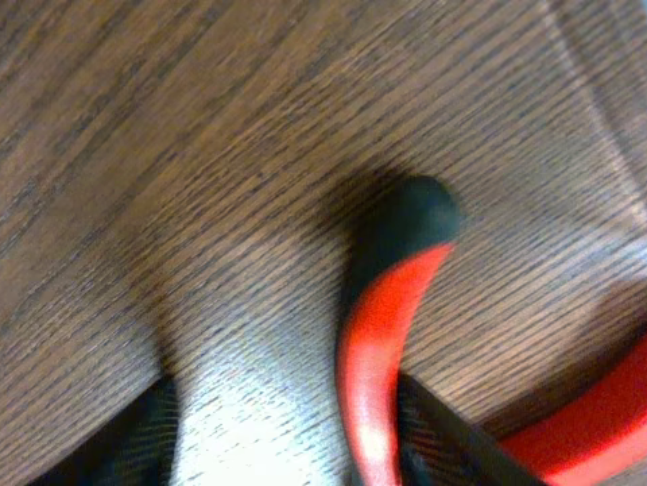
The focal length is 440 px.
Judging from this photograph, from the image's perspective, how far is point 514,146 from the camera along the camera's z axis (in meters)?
0.08

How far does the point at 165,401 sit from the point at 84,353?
0.02m

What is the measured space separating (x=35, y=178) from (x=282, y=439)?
7.6 cm

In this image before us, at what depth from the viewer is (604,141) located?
0.265ft

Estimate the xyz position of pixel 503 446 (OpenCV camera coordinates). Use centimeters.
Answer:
(4.1, 4.7, 10.4)

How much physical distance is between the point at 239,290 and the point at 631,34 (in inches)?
3.18

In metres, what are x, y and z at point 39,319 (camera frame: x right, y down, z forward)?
(-0.059, 0.016, 0.087)

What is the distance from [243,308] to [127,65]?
49 mm

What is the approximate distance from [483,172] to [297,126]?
35 millimetres

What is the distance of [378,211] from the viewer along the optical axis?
83 mm

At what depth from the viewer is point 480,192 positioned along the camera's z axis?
0.08 metres

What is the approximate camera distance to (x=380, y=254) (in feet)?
0.26

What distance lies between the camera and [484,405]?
10.1 cm

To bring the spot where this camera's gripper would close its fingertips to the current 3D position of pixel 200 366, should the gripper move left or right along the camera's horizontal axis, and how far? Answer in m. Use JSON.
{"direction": "left", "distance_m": 0.018}

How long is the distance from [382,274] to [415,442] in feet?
0.10

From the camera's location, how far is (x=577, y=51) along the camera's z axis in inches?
2.96

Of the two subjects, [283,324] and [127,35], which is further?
[283,324]

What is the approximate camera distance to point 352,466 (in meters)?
0.11

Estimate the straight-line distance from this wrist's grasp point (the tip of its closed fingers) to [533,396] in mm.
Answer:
55

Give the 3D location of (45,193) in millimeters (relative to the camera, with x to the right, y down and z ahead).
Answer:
(-52, -9, 78)

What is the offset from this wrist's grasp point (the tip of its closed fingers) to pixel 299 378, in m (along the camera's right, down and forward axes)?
(0.003, -0.004, 0.001)

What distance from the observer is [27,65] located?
70 mm

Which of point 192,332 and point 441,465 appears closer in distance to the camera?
point 441,465
